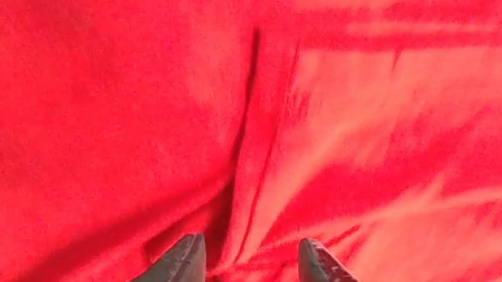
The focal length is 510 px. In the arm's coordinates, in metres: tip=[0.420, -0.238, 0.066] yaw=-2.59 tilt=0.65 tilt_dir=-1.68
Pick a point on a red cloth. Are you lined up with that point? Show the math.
Red cloth: at (369, 61)
Where the gripper would land, going straight down: (200, 195)
Offset right in the picture ≈ 0.073 m
Offset up in the picture ≈ 0.046 m
Picture right, in the arm's axes = (cos(yaw), sin(yaw)) = (cos(-2.59), sin(-2.59)) = (-0.852, -0.524)
Picture up, in the arm's axes = (-sin(yaw), cos(yaw)) = (0.524, -0.852)
Move = offset right · picture right + offset up · picture up = 0.073 · (-0.852, -0.524) + 0.046 · (0.524, -0.852) = (-0.038, -0.077) m
New position = tip + move = (0.420, -0.238) + (-0.038, -0.077) = (0.382, -0.315) m
Length of the move = √((-0.038)² + (-0.077)²) = 0.086 m
Lined up (within 0.02 m)? 0.086 ≥ 0.02, so no
